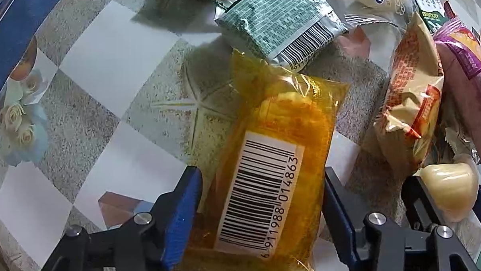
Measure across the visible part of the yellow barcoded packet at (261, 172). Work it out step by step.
Actual size ≈ 4.4 cm
Edges: (219, 162), (323, 187)
Size in the image = √((323 - 219)² + (187 - 162)²) = 107 px
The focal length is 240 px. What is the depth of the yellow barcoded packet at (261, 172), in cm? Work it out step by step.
Distance from the camera = focal length · actual size / size in the image = 240 · 4.4 / 107 = 9.9 cm
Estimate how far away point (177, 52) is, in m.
0.14
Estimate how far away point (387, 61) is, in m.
0.16
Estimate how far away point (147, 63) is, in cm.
13.4
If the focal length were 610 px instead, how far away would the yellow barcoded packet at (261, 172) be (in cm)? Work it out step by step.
Distance from the camera = focal length · actual size / size in the image = 610 · 4.4 / 107 = 25.1 cm
